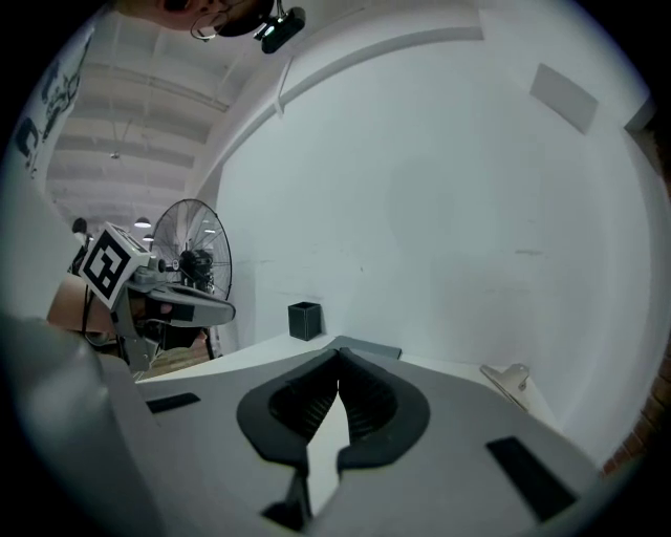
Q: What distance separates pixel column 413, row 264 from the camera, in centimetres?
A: 42.6
